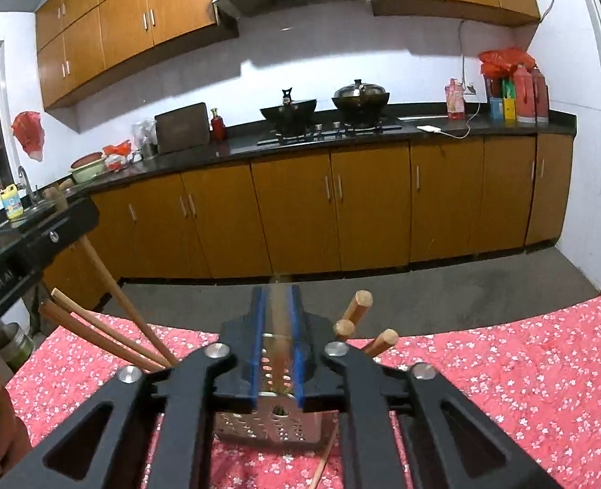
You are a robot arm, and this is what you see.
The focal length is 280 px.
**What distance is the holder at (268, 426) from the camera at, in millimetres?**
It's 234 mm away.

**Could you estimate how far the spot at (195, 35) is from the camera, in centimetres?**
I'd say 121.7 cm.

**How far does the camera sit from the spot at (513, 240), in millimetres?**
1354 mm.

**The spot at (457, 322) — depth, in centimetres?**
That's 113.8 cm.

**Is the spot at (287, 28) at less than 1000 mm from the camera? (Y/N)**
N

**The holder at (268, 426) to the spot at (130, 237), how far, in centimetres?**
It's about 171.4 cm.

